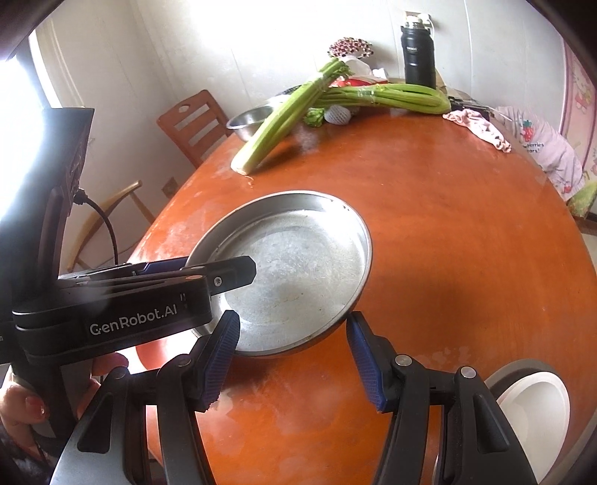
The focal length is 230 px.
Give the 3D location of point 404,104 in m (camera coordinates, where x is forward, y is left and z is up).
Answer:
(0.431, -0.271, 0.372)

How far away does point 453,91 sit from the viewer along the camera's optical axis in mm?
573

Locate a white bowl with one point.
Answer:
[534, 406]

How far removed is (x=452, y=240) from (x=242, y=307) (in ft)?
0.79

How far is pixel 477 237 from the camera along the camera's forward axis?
0.718ft

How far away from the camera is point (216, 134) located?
110.0 cm

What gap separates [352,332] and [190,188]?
1.578ft

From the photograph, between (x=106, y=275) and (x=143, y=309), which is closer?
(x=143, y=309)

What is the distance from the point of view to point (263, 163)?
0.43 m

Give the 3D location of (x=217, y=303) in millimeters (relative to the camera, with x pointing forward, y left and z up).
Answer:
(158, 56, -35)

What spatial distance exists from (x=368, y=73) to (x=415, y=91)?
16.7 centimetres

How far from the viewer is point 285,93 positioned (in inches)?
25.19

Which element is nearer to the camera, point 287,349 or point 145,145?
point 287,349

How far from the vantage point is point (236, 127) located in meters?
0.46

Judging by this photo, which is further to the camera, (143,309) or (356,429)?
(356,429)

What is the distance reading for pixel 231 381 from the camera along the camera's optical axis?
0.19m

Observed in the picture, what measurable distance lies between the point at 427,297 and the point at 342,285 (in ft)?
0.40

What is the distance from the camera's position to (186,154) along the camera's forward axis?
0.94 metres
